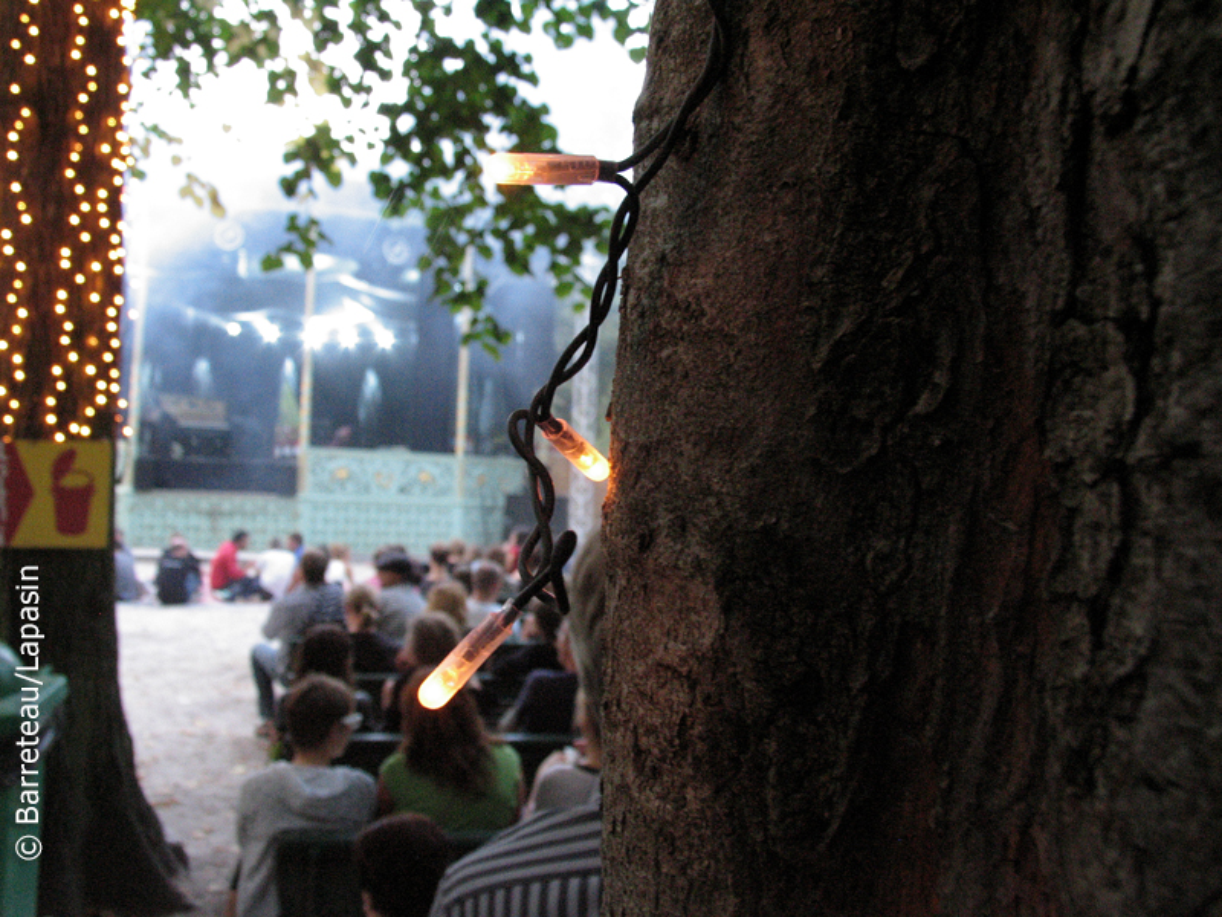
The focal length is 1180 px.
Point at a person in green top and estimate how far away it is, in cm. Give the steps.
Location: (451, 767)
Edge pixels: (400, 708), (510, 824)
Span in the image = sqrt((510 - 400)^2 + (824 - 708)^2) = 160 px
Real span: about 54.7 cm
Depth = focal length * real span / span in the image = 1180 * 54.7 / 160 = 403.4 cm
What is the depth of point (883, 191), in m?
1.89
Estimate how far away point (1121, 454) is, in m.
1.81
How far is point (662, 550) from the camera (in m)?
1.93
